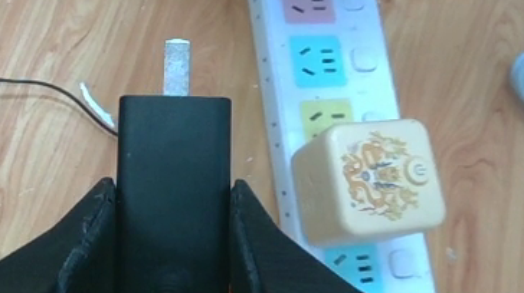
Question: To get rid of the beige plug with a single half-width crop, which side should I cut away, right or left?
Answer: Right.

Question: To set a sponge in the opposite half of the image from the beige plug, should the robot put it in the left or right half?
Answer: Left.

